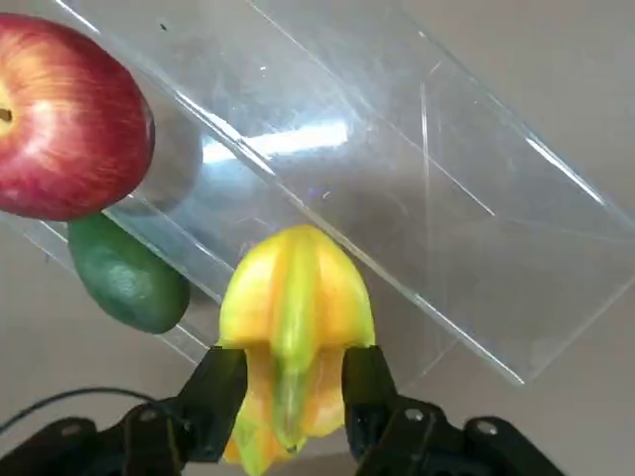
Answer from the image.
### Give your best guess for how wide the green avocado is. Measure in centimetres. Roughly is fine. Number only.
5

### Could you figure out which of the red apple and the green avocado is farther away?
green avocado

### Give the true size of the green avocado along its longest axis. Measure in centimetres. Roughly is fine. Number only.
9

